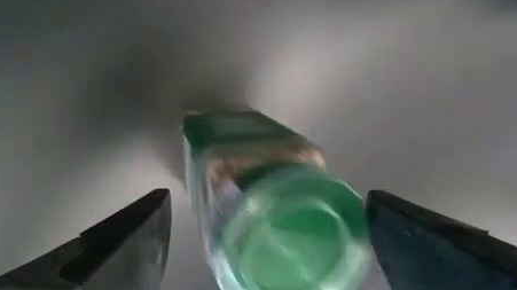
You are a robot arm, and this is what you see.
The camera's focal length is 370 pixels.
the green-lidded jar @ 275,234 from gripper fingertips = 1.4 cm.
